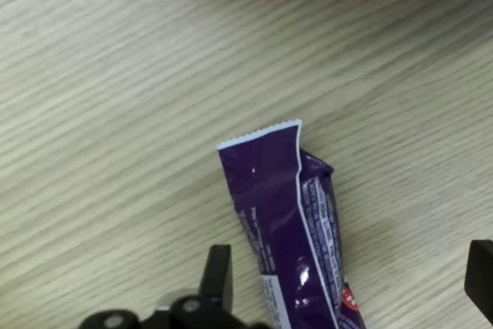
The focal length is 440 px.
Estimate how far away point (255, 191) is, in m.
0.171
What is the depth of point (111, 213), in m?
0.189
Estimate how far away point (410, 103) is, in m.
0.193
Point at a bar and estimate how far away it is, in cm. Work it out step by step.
Position in the image: (284, 239)
Endpoints: (256, 257), (339, 233)
Size in the image = √((339 − 256)² + (257 − 233)²) = 86 px
Real size ≈ 3.4 cm
Distance = focal length × real size / size in the image = 440 × 3.4 / 86 = 17.4 cm
